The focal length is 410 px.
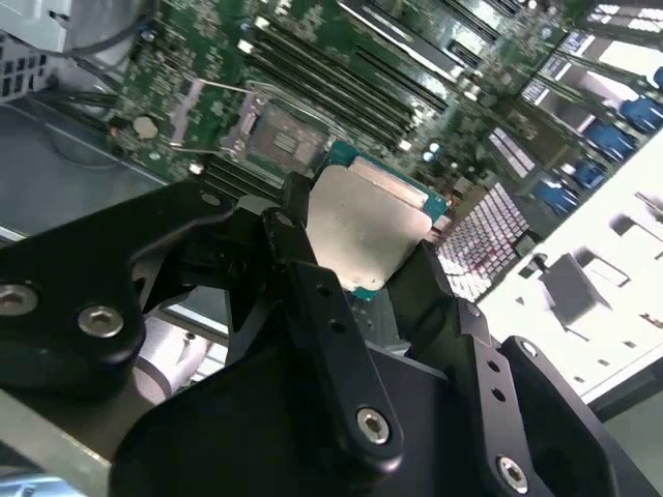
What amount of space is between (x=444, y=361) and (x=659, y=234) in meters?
0.434

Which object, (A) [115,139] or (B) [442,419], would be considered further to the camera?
(A) [115,139]

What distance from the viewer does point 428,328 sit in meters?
0.124

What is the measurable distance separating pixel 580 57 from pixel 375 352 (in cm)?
30.2

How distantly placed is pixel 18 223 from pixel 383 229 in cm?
25.0

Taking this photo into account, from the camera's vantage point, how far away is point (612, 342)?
19.76 inches

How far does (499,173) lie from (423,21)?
134 millimetres

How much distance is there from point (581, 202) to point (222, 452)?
234mm

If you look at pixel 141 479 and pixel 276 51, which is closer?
pixel 141 479

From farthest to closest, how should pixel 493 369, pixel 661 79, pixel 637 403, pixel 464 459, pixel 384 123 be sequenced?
pixel 637 403
pixel 384 123
pixel 661 79
pixel 493 369
pixel 464 459

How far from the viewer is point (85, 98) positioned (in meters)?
0.361

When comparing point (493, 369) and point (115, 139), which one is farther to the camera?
point (115, 139)

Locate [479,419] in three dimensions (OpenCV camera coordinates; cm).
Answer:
(2.7, 3.2, 7.5)

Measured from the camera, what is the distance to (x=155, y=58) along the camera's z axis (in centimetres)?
33.3

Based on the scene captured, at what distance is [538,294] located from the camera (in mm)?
462

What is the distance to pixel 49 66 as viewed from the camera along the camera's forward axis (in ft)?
1.147

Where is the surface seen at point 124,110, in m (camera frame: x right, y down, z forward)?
(-0.181, -0.120, 0.358)

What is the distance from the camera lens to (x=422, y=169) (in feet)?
1.225

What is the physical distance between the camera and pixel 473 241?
327 mm

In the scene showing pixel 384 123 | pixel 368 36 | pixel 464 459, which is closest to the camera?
pixel 464 459

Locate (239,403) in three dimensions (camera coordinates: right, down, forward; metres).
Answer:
(-0.014, 0.025, 0.064)

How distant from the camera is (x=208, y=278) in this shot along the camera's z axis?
4.07 inches

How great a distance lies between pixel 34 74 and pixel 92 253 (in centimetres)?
36.5
